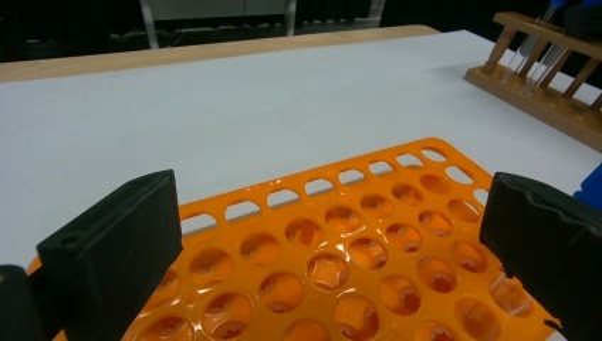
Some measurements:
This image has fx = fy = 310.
In this picture, how far from the camera is the point at (186, 100) (metres)? Digits only. -> 0.314
depth of the orange rack @ (355, 235)
(in metres) Digits only. -> 0.152
From the point at (186, 100), how far is the point at (53, 186) (metres)? Digits only. -> 0.141
How far back from the lens is the point at (493, 157) (metres)? Digits only. -> 0.297
the point at (192, 279) further from lens than the point at (509, 189)
Return a boolean. -> true
